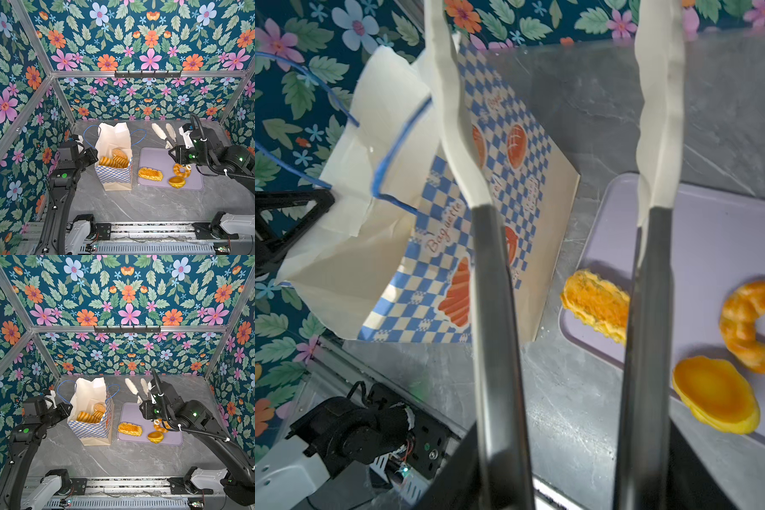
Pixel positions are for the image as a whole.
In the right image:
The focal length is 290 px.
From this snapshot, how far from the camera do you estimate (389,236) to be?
0.422m

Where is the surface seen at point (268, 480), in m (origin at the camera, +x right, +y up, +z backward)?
(-0.262, -0.236, -0.397)

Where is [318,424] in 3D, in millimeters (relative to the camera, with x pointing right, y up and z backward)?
(-245, -210, -451)

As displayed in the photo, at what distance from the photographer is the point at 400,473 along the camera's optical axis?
21.10 inches

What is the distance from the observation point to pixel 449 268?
27.8 cm

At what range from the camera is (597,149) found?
0.487 meters

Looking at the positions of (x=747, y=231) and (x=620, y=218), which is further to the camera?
(x=620, y=218)

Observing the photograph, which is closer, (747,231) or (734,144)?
(747,231)

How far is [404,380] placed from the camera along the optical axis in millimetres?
590

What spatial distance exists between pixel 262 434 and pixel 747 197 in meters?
0.992

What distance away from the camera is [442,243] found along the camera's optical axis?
10.53 inches

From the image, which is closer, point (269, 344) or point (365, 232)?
point (365, 232)

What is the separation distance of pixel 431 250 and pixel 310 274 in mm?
167

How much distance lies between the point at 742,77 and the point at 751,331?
37.1 cm

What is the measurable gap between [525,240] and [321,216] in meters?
0.222

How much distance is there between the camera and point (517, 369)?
0.065 m

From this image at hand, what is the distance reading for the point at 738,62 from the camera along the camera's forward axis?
0.386 metres
